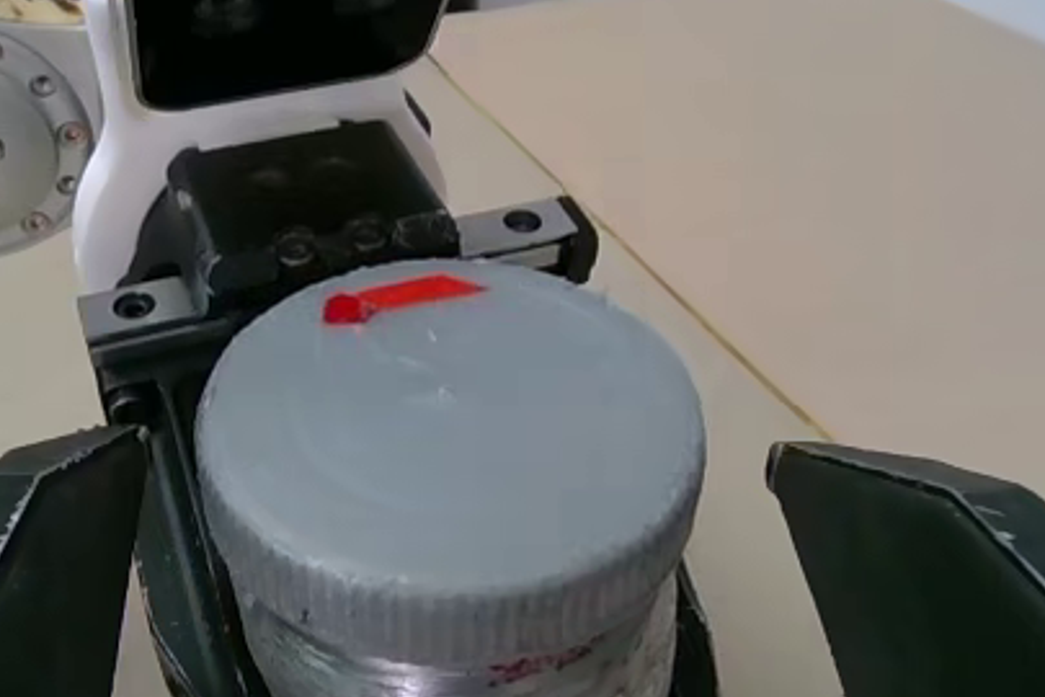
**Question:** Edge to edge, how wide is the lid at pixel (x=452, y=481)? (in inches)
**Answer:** about 1.8 inches

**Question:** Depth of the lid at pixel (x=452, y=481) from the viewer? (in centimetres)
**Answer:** about 8.9 centimetres

